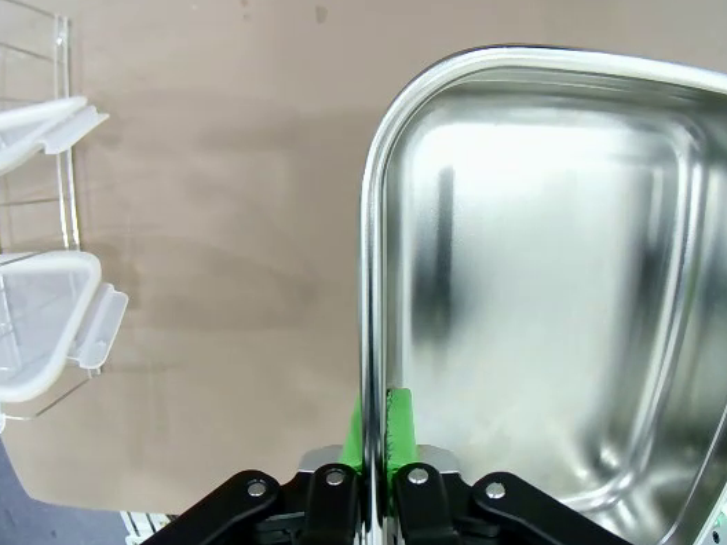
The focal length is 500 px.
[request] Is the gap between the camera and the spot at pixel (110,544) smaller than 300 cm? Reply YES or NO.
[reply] YES
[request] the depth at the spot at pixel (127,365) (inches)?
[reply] 15.0 in
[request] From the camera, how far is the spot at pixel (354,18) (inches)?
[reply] 13.0 in
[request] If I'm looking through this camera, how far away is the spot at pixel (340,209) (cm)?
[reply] 35.8 cm
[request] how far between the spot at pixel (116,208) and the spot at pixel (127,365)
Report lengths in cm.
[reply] 13.0 cm
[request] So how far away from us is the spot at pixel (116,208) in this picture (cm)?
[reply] 35.4 cm
